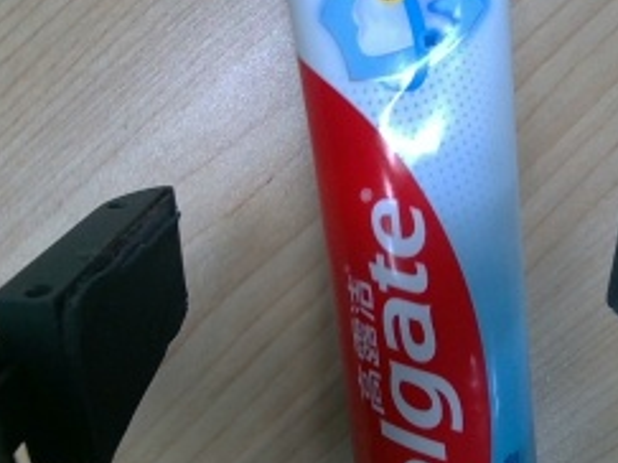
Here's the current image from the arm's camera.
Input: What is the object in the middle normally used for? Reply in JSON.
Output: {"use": "cleaning teeth"}
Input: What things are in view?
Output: Colgate toothpaste tube, wood-grain surface, black gripper fingers
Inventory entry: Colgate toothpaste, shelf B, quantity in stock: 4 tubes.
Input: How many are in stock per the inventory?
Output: The inventory lists 4 tubes in stock.
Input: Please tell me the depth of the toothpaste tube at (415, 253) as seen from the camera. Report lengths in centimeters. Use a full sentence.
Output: The toothpaste tube at (415, 253) sits 9.9 centimeters from the camera.
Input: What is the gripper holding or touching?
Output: Nothing
